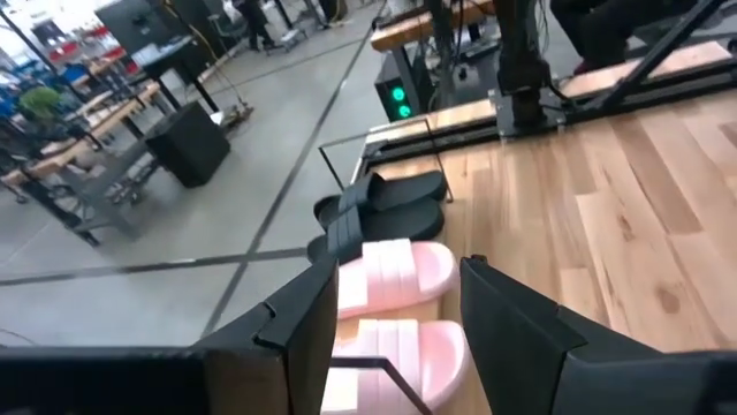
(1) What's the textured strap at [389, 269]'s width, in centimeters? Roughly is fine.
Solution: 7 centimeters
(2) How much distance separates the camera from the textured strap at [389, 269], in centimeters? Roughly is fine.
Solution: 51 centimeters
